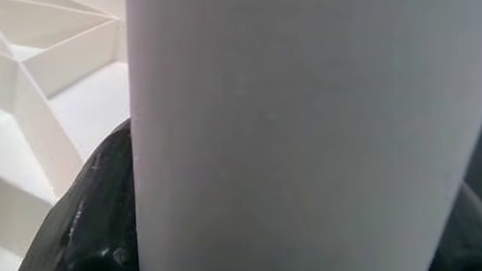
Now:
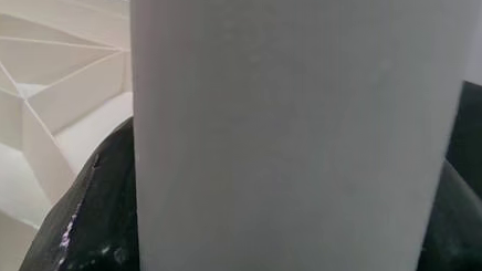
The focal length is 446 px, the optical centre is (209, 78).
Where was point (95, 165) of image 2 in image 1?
on the gripper
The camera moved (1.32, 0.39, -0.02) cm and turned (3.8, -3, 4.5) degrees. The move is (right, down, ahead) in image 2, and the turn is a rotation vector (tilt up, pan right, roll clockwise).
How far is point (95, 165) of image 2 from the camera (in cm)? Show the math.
Same point in image 1: it moves with the camera, so can't triangulate
Depth ~ 6.8 cm
